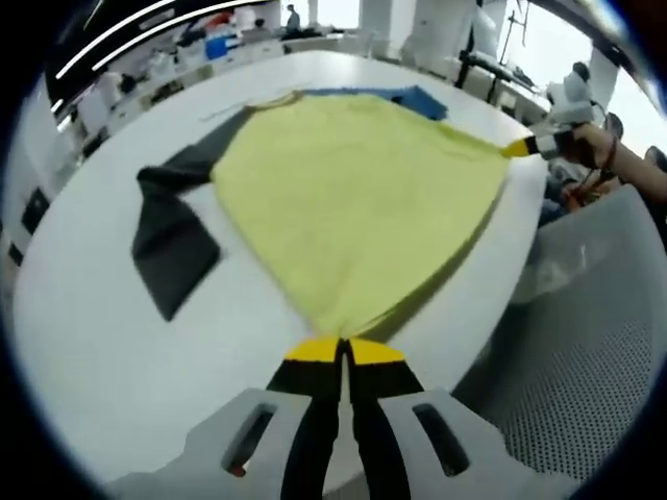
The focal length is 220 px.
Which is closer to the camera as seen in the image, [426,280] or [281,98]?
[426,280]

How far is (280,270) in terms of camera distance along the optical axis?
164 millimetres

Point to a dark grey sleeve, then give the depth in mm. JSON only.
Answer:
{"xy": [173, 235], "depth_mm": 177}

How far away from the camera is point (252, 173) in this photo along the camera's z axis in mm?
228

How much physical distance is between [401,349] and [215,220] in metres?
0.20

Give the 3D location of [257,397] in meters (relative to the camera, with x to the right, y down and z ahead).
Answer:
(-0.028, 0.051, 0.057)

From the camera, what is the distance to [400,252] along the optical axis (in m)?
0.17

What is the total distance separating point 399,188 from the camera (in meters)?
0.21

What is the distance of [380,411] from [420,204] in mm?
184

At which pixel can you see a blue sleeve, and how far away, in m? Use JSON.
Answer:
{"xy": [412, 98], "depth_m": 0.350}

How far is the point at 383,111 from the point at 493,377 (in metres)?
0.38

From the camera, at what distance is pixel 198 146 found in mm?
268

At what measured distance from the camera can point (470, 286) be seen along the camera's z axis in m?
0.16

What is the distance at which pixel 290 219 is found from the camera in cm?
18.8

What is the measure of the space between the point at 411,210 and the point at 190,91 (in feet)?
3.01

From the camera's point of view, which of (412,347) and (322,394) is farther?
(412,347)

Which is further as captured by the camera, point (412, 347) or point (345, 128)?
point (345, 128)

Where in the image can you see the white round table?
(115,343)

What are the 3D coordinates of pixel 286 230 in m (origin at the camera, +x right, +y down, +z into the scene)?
(-0.047, -0.012, 0.182)

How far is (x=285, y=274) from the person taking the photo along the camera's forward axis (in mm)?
162
